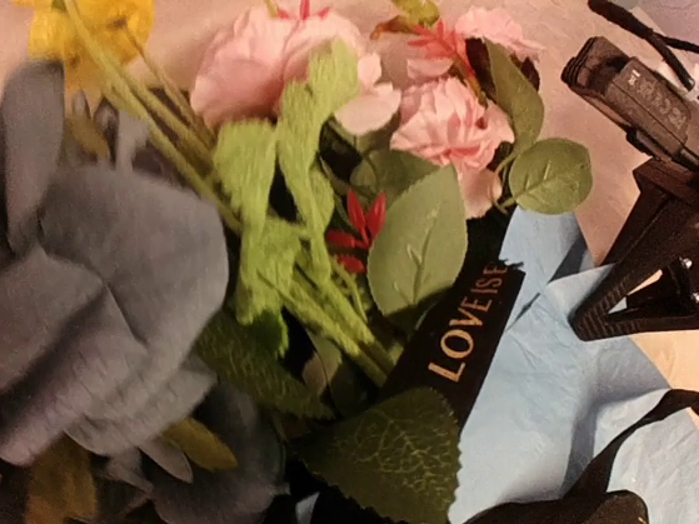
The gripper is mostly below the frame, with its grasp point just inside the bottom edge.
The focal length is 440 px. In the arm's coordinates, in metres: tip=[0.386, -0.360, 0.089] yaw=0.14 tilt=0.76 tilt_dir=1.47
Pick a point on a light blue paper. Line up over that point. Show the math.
Light blue paper: pixel (560, 394)
Going straight down, the gripper lands at: (354, 519)
Error right in the picture ≈ 0.104 m
Error up in the picture ≈ 0.030 m
Picture right, in the arm's axes = (cos(yaw), sin(yaw)) = (cos(0.14), sin(0.14)) = (0.990, 0.140)
Picture up, in the arm's axes = (-sin(yaw), cos(yaw)) = (-0.140, 0.990)
Move = error right × picture right + error up × picture up = 0.104 × (0.990, 0.140) + 0.030 × (-0.140, 0.990) = (0.099, 0.044) m
New position = tip + move = (0.386, -0.360) + (0.099, 0.044) = (0.485, -0.316) m
Length of the move = √(0.099² + 0.044²) = 0.108 m
Already lined up (within 0.02 m)? 0.108 ≥ 0.02, so no
